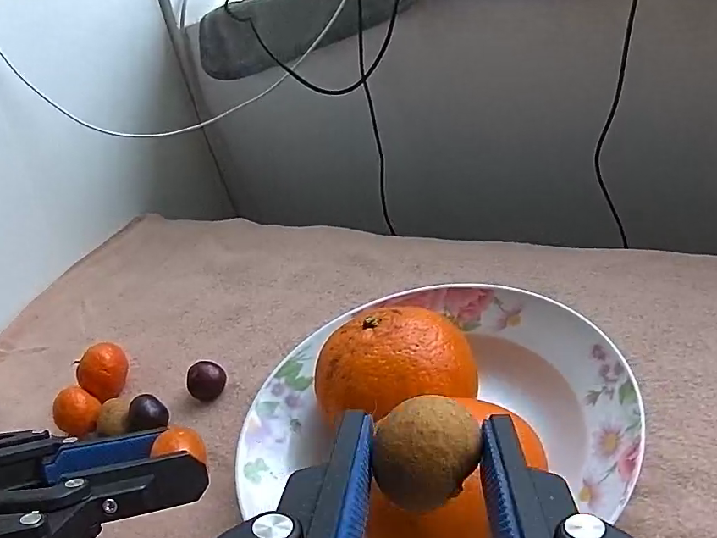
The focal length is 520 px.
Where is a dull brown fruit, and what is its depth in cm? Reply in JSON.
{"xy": [428, 443], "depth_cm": 10.4}
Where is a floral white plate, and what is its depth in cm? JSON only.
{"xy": [546, 363], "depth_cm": 24.6}
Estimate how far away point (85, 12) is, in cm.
41.8
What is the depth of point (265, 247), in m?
0.421
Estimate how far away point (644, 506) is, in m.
0.192
